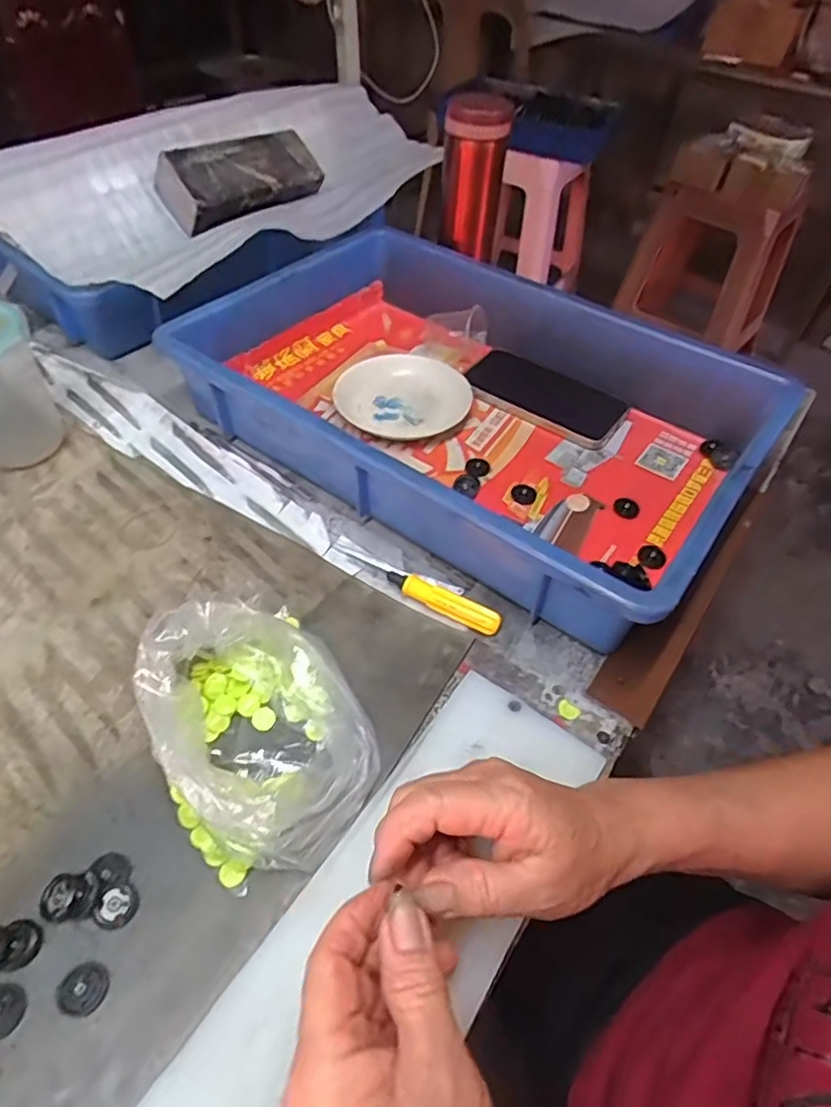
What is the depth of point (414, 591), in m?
0.43
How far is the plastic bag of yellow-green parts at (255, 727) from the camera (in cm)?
33.7
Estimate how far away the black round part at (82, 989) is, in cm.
27.8
